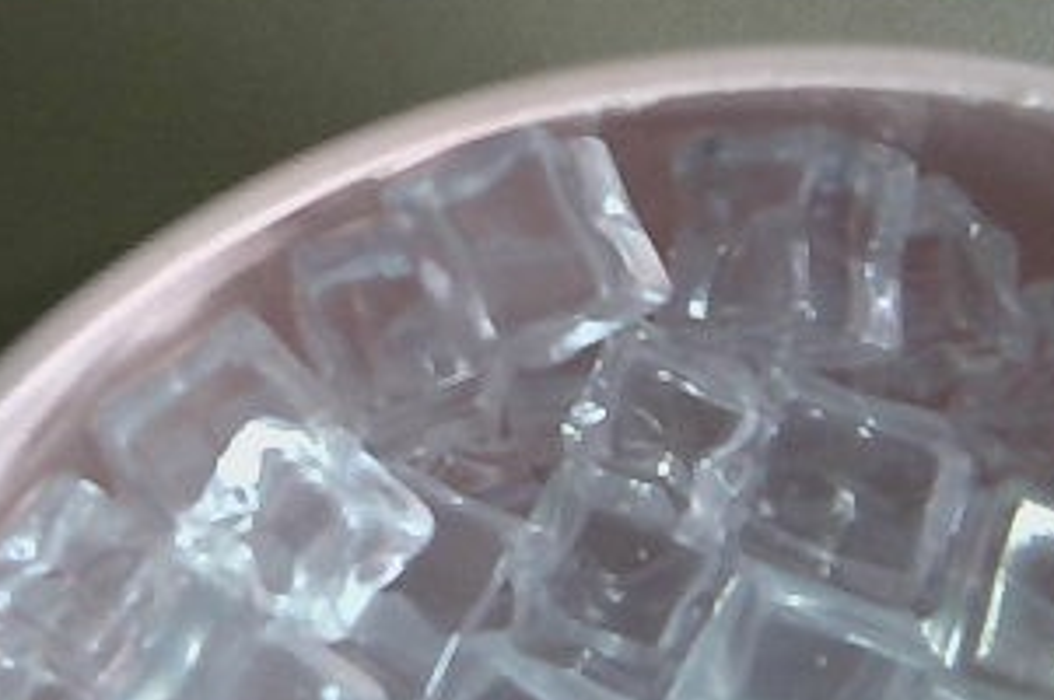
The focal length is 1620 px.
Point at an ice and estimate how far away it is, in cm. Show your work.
Location: (302, 519)
Edge pixels: (217, 466), (391, 576)
Size in the image = √((391 − 217)² + (576 − 466)²) = 206 px
Real size ≈ 2.3 cm
Distance from the camera = focal length × real size / size in the image = 1620 × 2.3 / 206 = 18.1 cm
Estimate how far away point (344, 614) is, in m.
0.182
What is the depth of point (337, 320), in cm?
19.2
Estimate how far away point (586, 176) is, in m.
0.182
